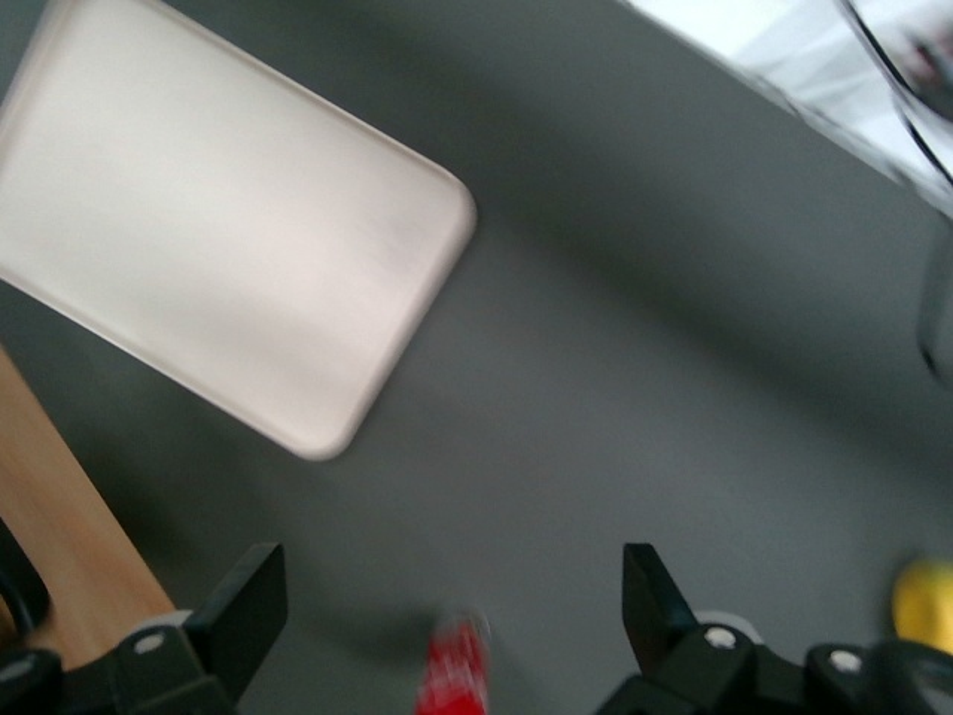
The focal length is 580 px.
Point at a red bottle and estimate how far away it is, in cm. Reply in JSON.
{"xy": [456, 672], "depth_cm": 41.8}
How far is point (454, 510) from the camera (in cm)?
50.5
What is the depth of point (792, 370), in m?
0.486
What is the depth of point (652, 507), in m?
0.498
